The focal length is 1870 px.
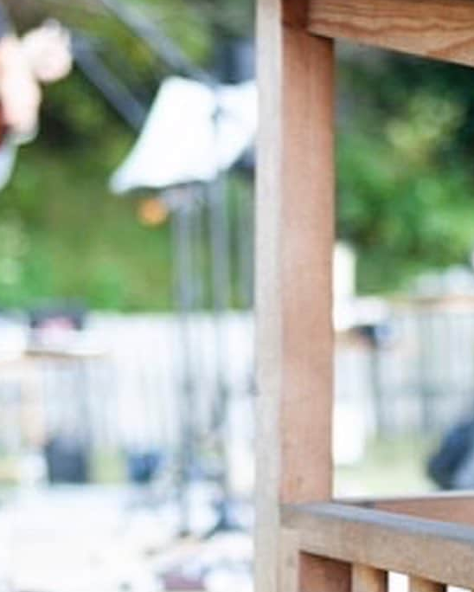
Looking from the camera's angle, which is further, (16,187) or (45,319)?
(16,187)

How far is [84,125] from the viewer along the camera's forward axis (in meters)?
11.5

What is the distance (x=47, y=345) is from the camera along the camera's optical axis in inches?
261

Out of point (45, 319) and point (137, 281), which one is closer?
point (45, 319)

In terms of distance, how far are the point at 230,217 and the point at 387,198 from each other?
110 centimetres

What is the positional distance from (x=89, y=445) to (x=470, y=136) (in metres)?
4.59

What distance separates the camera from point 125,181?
15.8 feet

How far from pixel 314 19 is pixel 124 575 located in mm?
2252

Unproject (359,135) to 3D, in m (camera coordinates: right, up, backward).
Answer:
(0.78, 1.02, -11.91)

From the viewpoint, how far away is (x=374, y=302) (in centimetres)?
935

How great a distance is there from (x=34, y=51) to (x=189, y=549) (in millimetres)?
1151

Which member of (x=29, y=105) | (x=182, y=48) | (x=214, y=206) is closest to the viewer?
(x=29, y=105)

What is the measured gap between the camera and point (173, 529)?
4.57 m

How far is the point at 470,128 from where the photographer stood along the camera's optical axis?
438 inches

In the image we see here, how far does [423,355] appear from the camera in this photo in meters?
9.08

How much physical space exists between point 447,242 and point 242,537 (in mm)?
7539

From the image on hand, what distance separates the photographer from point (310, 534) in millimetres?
1770

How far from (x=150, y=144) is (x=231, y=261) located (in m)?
6.38

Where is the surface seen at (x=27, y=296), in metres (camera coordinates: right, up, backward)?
(-1.27, 0.00, -11.36)

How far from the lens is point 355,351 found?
893 centimetres

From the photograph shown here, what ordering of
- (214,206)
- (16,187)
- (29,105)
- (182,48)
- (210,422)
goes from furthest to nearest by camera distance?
1. (16,187)
2. (182,48)
3. (210,422)
4. (214,206)
5. (29,105)

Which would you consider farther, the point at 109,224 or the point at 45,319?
the point at 109,224

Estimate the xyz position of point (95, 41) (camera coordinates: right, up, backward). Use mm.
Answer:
(-682, 1229, -9028)
